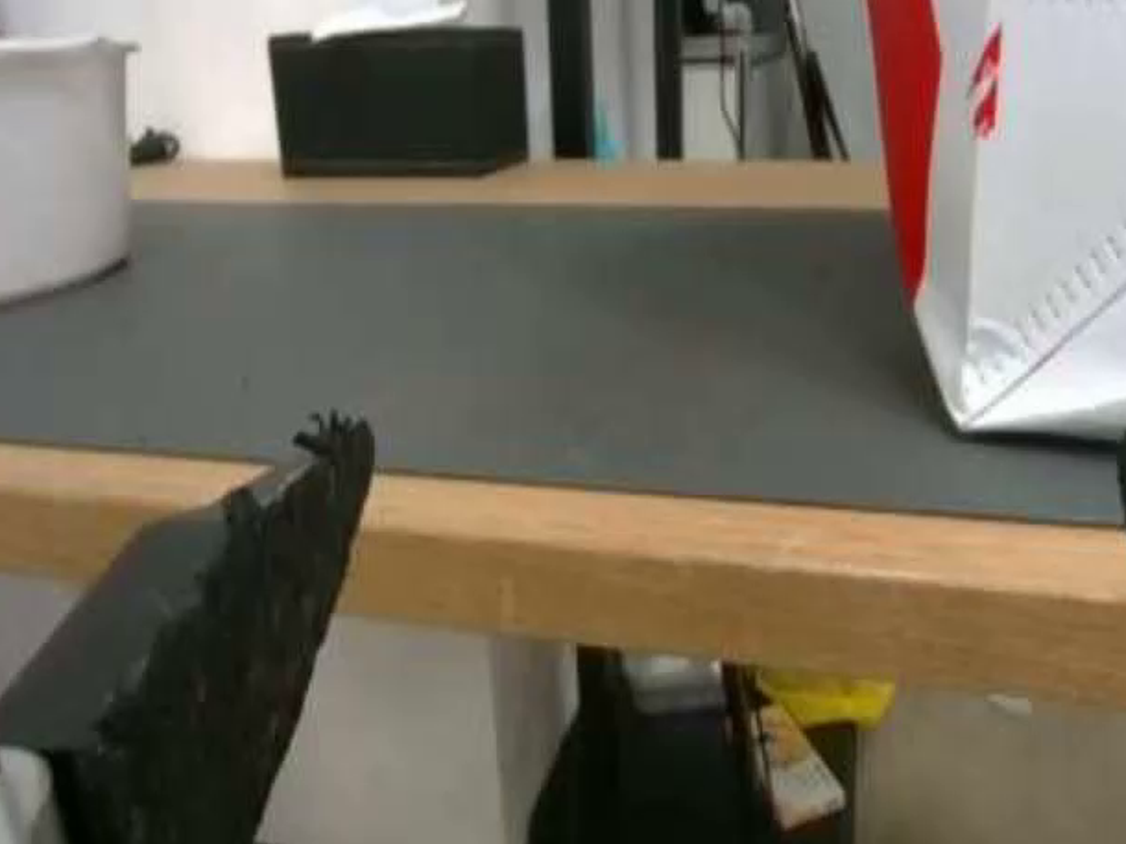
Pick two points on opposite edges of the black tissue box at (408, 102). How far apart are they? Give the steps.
Real span ~ 22.2 cm
Edges: (276, 108), (525, 97)
Apparent span = sqrt((525 - 276)**2 + (108 - 97)**2) = 249 px
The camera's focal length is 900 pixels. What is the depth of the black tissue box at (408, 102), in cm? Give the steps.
Distance from the camera = focal length * real span / apparent span = 900 * 22.2 / 249 = 80.2 cm
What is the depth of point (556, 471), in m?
0.25
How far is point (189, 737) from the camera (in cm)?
8.1
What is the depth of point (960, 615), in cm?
20.2
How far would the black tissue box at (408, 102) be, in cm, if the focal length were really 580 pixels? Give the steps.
Distance from the camera = focal length * real span / apparent span = 580 * 22.2 / 249 = 51.7 cm
